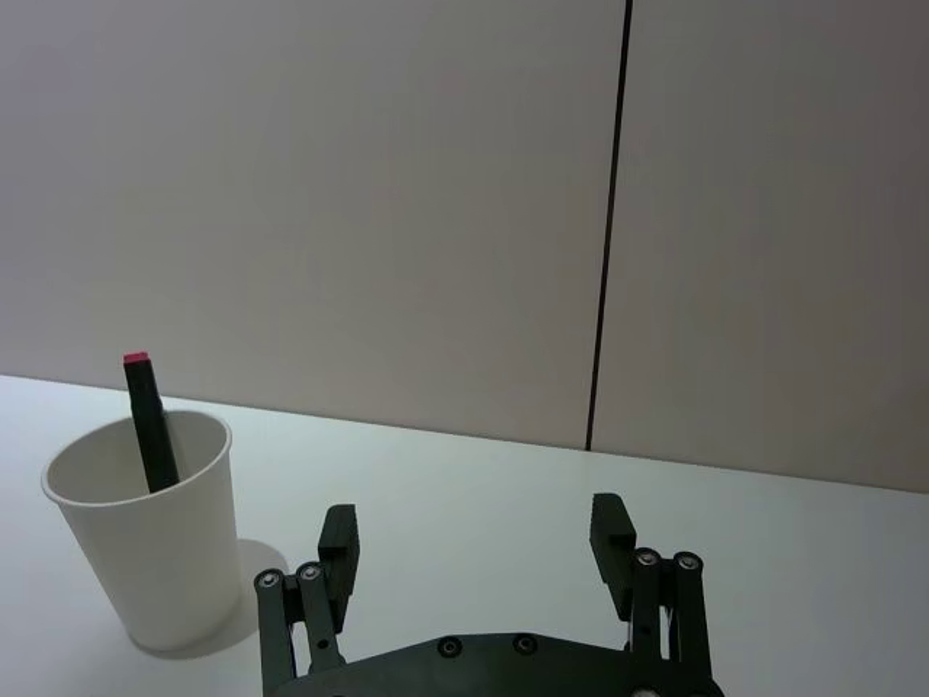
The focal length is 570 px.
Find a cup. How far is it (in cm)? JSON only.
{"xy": [147, 558], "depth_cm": 28.6}
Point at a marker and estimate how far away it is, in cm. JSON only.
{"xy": [150, 427], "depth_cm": 32.9}
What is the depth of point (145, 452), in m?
0.328
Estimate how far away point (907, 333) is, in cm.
41.1
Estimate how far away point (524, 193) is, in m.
0.438
